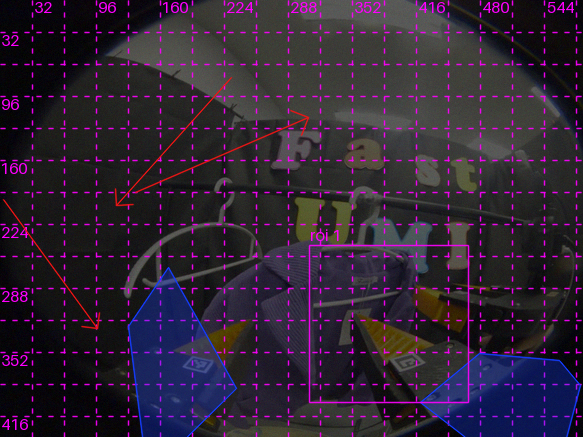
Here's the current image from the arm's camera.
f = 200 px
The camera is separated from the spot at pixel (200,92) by 0.982 m.
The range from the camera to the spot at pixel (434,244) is 0.858 m.
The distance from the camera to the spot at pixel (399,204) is 0.279 m.
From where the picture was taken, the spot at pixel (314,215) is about 1.095 m away.
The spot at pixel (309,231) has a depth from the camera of 1.086 m.
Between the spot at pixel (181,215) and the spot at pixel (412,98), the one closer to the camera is the spot at pixel (181,215).
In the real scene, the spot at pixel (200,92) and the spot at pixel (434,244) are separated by 1.874 m, point to point.
